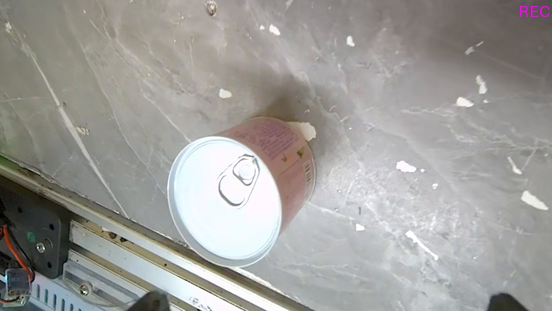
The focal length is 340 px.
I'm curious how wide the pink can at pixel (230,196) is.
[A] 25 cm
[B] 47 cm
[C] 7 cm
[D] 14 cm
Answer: [C]
